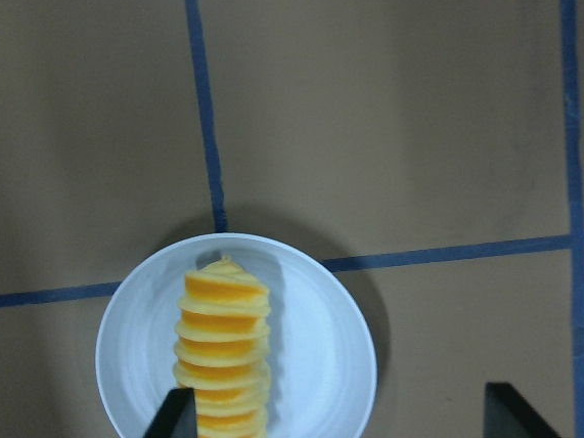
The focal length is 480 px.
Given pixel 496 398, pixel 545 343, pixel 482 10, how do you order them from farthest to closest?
pixel 545 343 → pixel 482 10 → pixel 496 398

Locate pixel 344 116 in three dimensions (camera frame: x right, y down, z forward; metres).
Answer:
(0.036, -0.070, 0.326)

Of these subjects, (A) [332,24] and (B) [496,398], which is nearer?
(B) [496,398]

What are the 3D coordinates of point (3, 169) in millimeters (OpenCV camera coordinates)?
(-215, -37, 359)

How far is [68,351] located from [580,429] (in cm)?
39.2

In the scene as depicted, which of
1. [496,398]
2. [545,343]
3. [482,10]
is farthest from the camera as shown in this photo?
[545,343]

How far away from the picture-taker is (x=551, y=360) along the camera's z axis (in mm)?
334

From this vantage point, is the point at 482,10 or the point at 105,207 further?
the point at 105,207

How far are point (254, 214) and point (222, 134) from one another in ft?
0.199

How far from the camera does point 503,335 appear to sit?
0.335 metres

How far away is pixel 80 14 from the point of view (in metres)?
0.336

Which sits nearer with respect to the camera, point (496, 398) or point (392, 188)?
point (496, 398)

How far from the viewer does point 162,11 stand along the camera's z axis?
33.0cm

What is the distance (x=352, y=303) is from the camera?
31.5 cm

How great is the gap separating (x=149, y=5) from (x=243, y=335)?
233 mm

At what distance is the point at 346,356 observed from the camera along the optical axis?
341 millimetres

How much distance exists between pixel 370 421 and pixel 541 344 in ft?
0.447

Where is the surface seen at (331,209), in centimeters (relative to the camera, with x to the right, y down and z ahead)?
(2.8, -0.7, 33.7)

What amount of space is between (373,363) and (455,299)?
0.075 meters

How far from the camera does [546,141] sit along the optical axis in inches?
12.36

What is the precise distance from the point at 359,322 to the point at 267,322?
2.87 inches

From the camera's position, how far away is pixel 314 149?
0.332 metres

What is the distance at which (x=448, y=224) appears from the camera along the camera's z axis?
329 mm
